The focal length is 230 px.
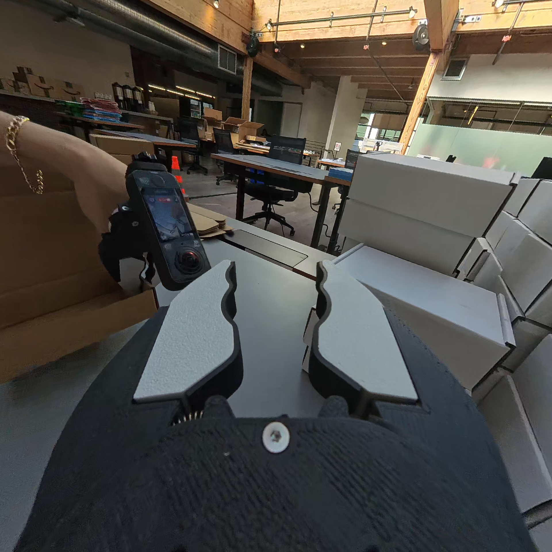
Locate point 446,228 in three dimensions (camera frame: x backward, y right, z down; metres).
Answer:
(-0.252, 0.186, -0.052)

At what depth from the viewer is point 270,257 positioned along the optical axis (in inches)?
23.91

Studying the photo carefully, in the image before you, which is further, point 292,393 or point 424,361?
point 292,393

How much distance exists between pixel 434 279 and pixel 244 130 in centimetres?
557.5

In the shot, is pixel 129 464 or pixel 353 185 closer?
pixel 129 464

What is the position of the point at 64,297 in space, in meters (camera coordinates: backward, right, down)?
(-0.302, -0.275, 0.028)

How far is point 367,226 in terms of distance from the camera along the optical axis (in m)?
0.31

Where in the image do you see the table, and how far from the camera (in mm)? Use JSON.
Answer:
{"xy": [268, 298], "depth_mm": 450}

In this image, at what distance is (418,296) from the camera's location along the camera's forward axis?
0.21m

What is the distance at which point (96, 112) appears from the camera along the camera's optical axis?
10.817ft

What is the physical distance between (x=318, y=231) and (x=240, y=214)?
3.487 feet

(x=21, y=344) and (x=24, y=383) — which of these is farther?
(x=24, y=383)

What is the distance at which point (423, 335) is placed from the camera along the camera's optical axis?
202 millimetres

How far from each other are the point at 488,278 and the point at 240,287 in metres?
0.39

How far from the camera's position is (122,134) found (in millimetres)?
3003

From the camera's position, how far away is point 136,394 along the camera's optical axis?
62mm

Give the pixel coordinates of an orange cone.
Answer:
(176, 170)

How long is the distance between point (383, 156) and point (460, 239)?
0.463ft

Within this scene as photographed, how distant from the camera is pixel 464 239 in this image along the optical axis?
251 millimetres
